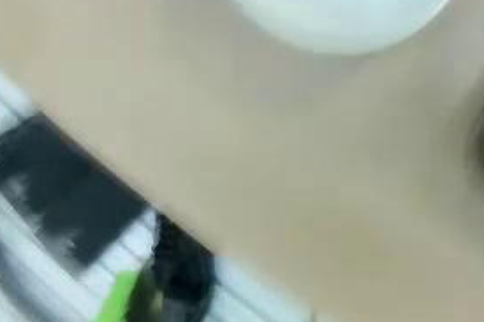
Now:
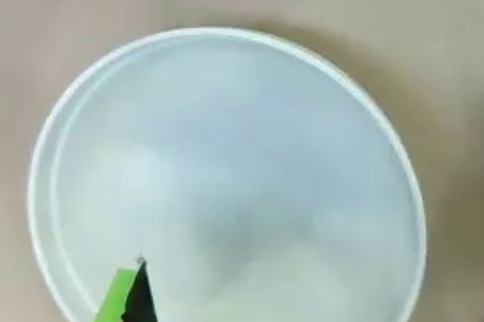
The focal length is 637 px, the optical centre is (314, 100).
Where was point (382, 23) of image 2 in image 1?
out of view
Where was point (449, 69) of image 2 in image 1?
out of view
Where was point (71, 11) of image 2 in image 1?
out of view
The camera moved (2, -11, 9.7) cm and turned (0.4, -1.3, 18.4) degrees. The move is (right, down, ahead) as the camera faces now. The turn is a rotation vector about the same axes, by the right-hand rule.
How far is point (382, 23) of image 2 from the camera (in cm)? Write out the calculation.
Match in image 1: out of view, so can't triangulate
Estimated depth ~ 19.8 cm
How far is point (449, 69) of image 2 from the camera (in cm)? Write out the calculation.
Match in image 1: out of view, so can't triangulate
Estimated depth ~ 19.8 cm
